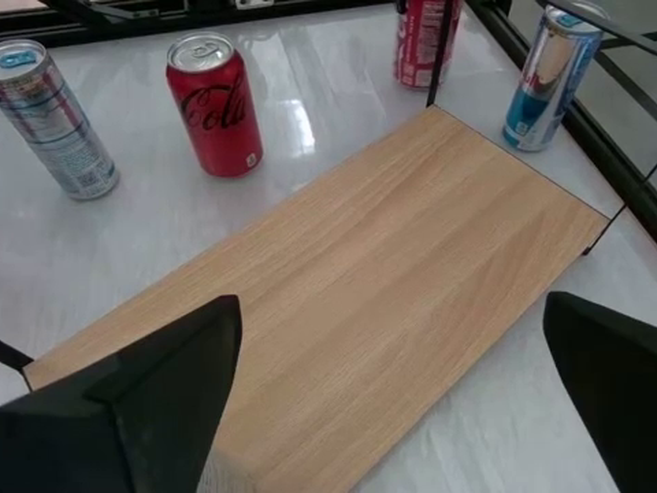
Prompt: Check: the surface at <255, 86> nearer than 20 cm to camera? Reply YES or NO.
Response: NO

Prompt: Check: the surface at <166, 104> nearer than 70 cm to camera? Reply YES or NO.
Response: YES

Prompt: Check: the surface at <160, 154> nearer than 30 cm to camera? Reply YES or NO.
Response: NO

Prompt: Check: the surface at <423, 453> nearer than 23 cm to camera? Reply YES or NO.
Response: NO

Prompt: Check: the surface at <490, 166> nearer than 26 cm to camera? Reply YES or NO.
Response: NO

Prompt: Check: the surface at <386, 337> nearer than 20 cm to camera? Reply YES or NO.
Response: NO

